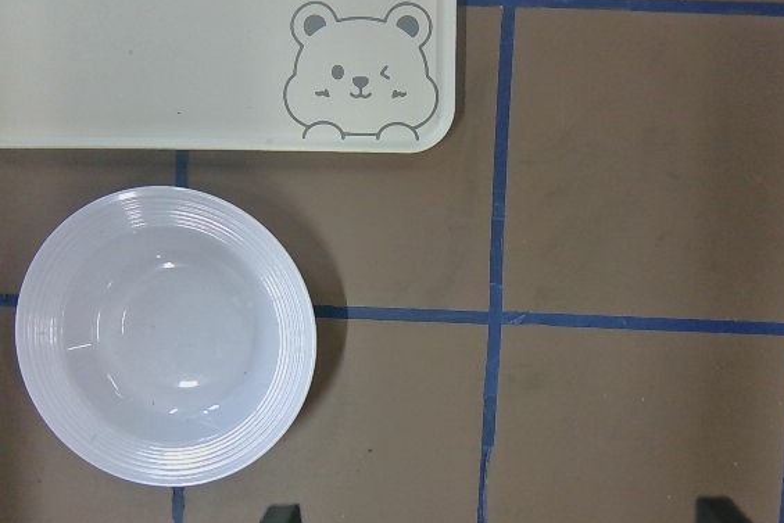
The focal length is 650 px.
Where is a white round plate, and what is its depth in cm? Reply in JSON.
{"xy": [164, 316], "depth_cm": 49.8}
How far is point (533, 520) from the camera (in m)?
0.513
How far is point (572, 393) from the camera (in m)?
0.504
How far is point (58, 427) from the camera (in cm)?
47.9
